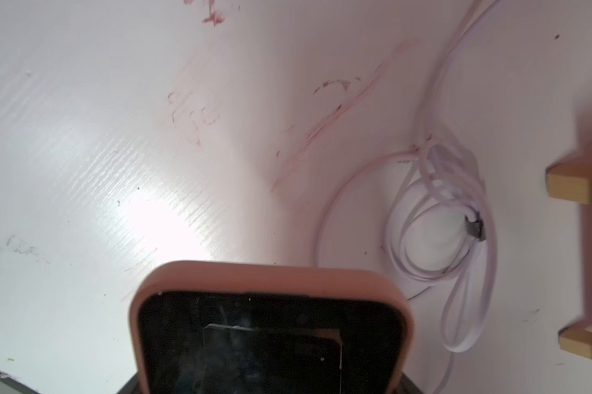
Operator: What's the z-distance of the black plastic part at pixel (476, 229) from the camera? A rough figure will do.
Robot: Approx. 18 cm.
